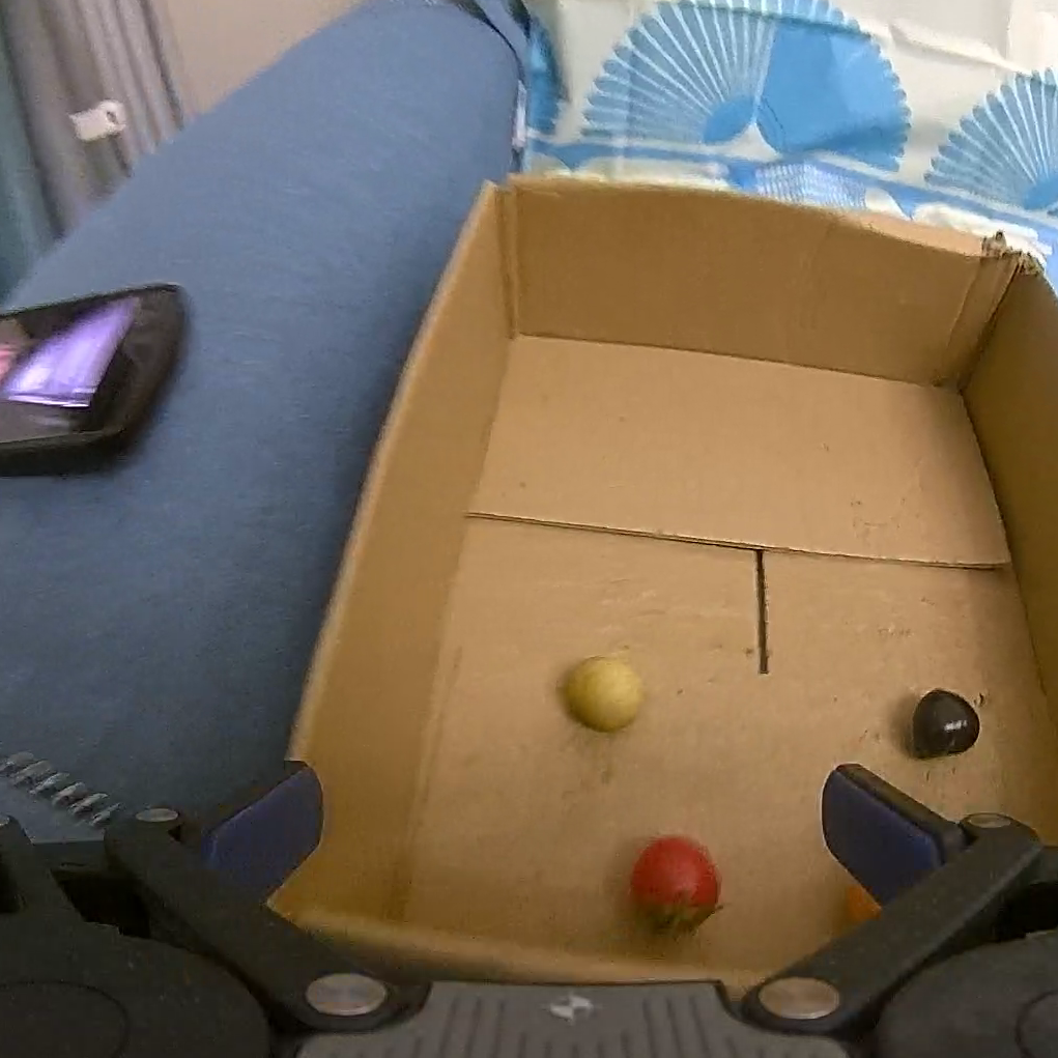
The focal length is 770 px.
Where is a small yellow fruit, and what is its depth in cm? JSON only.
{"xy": [601, 688], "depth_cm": 28.2}
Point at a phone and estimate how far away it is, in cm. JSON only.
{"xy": [43, 389], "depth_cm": 19.6}
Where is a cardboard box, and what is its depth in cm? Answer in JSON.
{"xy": [815, 463], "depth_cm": 37.1}
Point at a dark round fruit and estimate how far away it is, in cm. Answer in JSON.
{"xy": [941, 725], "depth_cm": 27.2}
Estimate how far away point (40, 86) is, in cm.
46.6
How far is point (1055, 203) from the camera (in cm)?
53.3
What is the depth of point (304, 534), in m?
0.255
